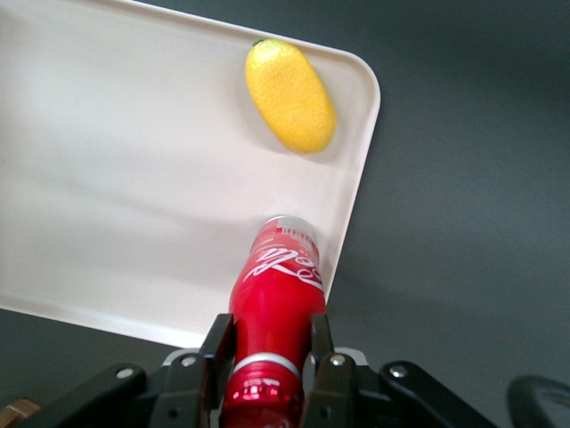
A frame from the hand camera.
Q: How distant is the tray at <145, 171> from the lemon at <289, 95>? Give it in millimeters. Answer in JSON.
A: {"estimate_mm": 137}
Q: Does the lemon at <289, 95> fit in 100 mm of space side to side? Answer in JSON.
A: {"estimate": true}
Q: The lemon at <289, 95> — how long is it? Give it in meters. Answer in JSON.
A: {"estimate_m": 0.08}
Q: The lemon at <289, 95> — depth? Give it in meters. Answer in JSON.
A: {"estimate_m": 0.22}
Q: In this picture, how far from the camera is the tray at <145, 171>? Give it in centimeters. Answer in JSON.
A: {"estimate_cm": 28}
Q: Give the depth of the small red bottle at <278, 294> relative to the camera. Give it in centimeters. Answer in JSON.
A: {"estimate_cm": 15}
